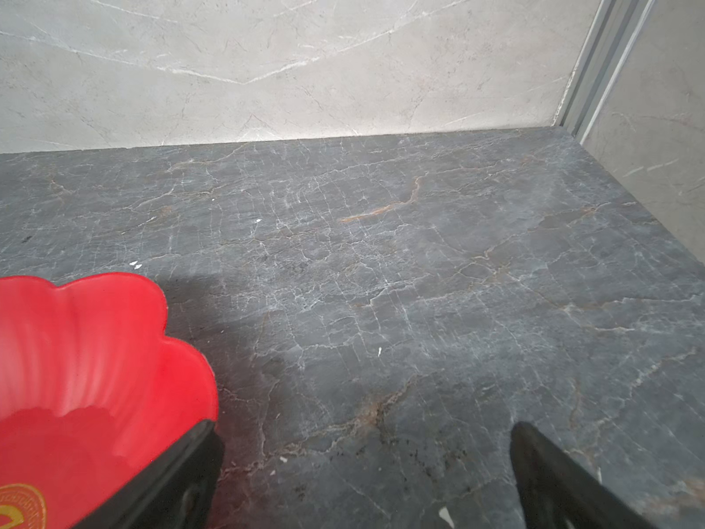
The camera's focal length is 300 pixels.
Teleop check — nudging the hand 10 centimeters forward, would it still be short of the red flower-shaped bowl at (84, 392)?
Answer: no
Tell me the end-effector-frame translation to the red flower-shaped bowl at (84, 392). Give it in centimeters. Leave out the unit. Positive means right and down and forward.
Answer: [-16.8, 5.7, 6.5]
